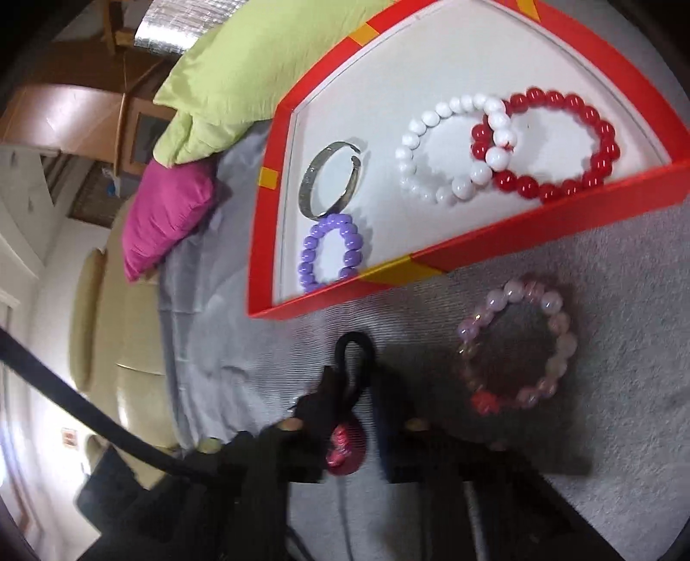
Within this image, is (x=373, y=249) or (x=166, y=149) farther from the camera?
(x=166, y=149)

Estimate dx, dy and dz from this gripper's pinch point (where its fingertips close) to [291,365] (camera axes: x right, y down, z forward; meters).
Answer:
(-0.043, 0.007, 0.054)

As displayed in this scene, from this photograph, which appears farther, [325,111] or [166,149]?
[166,149]

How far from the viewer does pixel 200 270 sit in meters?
0.523

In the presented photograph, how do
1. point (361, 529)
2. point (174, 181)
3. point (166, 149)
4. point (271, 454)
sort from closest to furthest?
point (271, 454), point (361, 529), point (166, 149), point (174, 181)

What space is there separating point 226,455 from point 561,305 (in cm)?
11.8

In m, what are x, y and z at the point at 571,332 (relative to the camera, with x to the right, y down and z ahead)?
(0.074, 0.010, 0.065)

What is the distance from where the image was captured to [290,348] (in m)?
0.187

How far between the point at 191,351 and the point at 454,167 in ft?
1.808

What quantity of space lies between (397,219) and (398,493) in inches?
5.34

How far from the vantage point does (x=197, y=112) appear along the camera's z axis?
0.257m

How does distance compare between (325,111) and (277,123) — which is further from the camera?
(277,123)

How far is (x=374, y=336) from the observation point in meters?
0.131

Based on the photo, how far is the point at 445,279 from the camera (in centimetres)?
10.6

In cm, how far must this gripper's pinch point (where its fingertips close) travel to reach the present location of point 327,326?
4.2

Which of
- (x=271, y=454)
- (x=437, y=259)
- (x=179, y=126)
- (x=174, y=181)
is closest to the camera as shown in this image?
(x=271, y=454)

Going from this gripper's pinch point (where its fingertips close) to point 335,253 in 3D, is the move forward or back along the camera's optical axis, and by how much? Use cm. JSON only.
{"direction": "forward", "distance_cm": 3.3}

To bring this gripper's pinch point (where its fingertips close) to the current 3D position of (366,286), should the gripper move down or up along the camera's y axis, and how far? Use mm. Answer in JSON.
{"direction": "up", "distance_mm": 45}

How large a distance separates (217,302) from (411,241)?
307 mm

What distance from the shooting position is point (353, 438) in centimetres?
12.0

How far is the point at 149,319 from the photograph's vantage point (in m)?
0.578

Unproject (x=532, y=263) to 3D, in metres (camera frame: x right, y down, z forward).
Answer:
(0.067, -0.015, 0.079)

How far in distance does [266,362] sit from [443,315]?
15.7 centimetres

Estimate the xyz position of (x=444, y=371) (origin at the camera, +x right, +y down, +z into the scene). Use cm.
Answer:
(3.8, 2.7, 10.0)

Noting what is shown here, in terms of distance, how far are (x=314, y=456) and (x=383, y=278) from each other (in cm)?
7.4

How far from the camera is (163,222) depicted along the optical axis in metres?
0.454

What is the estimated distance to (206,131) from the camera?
0.995ft
